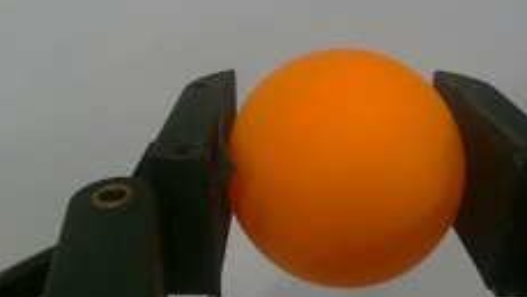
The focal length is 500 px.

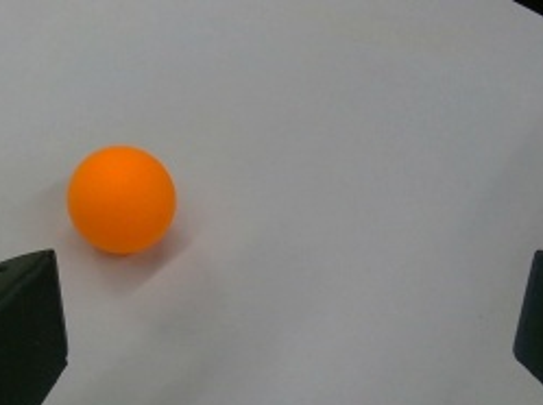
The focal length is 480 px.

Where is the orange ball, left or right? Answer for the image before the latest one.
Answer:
right
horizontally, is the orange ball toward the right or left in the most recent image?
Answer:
left
